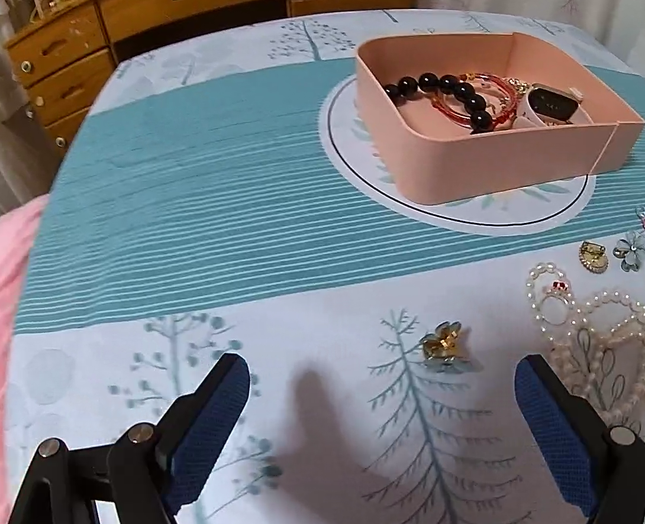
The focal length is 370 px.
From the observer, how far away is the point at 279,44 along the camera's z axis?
12.78 inches

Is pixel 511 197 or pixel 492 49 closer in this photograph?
pixel 511 197

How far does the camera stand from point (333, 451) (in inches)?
5.10

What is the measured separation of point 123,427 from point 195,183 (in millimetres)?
146

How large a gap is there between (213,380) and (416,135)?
0.429ft

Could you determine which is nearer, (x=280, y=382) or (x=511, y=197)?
(x=280, y=382)

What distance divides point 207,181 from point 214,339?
0.104 metres

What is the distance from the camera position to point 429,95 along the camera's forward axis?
0.807 feet

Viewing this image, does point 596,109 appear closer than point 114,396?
No

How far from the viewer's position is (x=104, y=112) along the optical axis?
294mm

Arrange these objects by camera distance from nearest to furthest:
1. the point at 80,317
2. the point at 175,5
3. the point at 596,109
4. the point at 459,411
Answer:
1. the point at 459,411
2. the point at 80,317
3. the point at 596,109
4. the point at 175,5

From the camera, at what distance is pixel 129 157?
24.4 centimetres

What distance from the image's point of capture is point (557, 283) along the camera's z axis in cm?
15.6

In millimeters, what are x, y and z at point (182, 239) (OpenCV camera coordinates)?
(-79, -13, 194)

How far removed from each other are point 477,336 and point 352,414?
0.064 meters

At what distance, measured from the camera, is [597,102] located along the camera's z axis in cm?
19.3

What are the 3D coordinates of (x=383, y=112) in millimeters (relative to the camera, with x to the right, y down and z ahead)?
(31, -82, 184)

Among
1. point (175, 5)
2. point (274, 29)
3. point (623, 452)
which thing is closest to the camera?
point (623, 452)

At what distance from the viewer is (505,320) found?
15.0 centimetres

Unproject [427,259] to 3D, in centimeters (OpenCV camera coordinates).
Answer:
(5.1, -0.1, 17.2)

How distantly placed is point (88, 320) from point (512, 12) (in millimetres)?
795

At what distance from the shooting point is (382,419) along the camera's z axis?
0.134m

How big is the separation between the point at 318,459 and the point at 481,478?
0.215 feet
